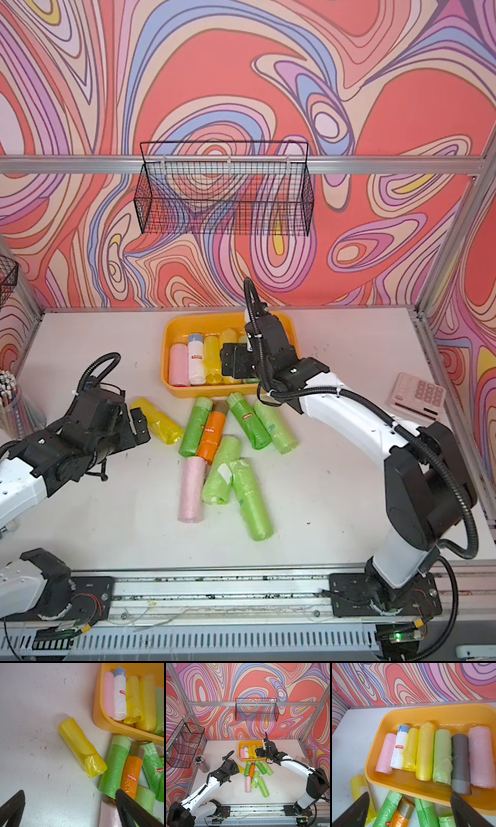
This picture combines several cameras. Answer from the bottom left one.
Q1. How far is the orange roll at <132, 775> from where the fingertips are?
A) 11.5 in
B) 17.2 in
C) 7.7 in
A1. C)

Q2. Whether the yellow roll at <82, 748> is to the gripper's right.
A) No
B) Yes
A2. B)

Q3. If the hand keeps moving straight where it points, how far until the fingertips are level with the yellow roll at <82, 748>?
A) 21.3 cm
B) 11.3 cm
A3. B)

